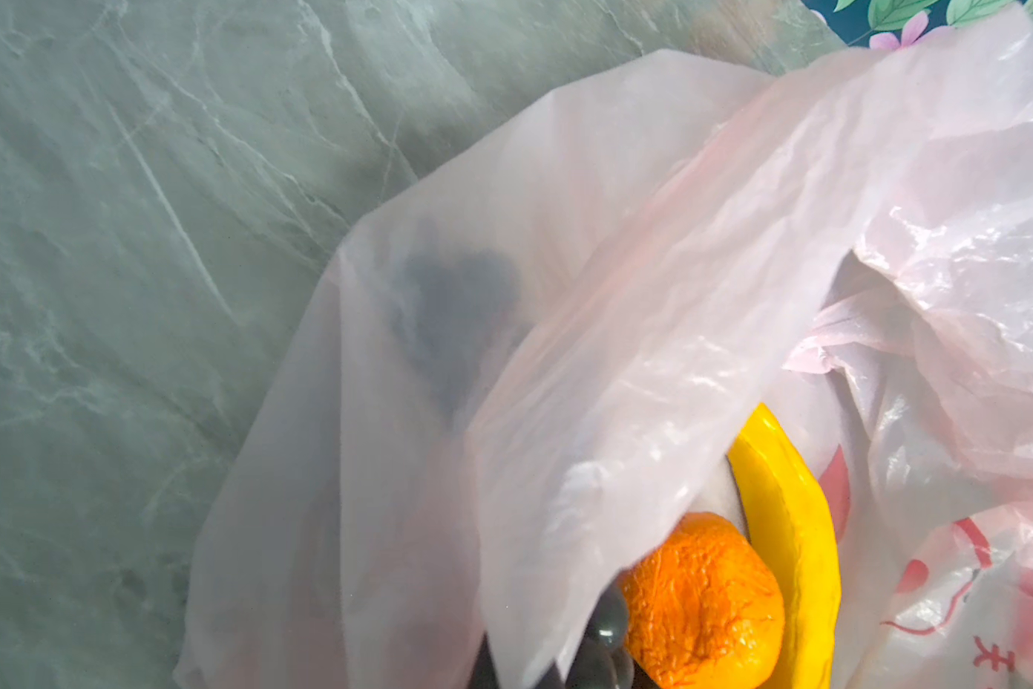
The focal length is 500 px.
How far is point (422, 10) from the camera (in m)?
0.200
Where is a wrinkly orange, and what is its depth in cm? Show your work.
Location: (703, 590)
Edge pixels: (646, 674), (763, 561)
Span in the image = √((763 - 646)² + (674 - 561)²) = 163 px
Actual span ≈ 5.3 cm
Depth = focal length × actual span / span in the image = 500 × 5.3 / 163 = 16.3 cm
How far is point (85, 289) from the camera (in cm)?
13.1
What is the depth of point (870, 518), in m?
0.248
